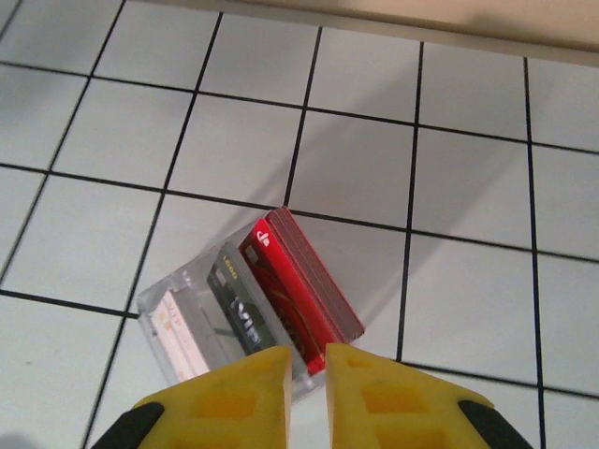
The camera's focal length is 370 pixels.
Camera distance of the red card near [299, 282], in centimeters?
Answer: 20.0 centimeters.
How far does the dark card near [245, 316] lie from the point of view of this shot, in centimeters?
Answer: 21.7 centimeters.
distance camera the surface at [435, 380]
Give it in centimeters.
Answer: 7.0 centimeters.
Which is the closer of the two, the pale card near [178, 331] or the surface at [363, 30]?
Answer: The pale card near [178, 331].
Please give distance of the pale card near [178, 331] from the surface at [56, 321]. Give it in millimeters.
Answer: 109 millimeters.
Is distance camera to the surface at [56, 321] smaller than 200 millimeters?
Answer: No.
